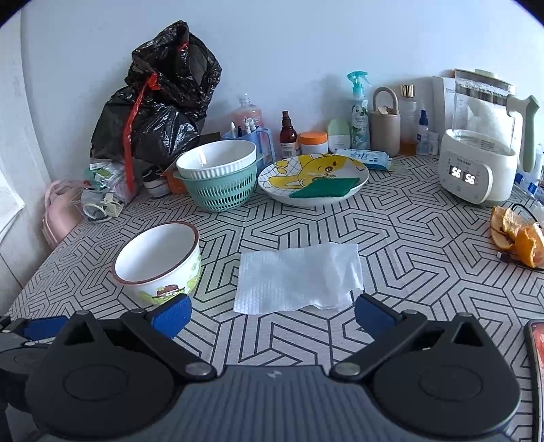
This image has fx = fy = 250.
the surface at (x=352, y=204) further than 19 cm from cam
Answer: Yes
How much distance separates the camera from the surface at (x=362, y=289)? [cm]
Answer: 24.0 cm
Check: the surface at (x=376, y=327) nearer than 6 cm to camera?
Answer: No
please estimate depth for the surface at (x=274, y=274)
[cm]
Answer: 29.4 cm
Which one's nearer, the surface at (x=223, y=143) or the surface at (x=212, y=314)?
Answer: The surface at (x=212, y=314)
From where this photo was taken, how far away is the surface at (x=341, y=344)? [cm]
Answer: 21.4 cm
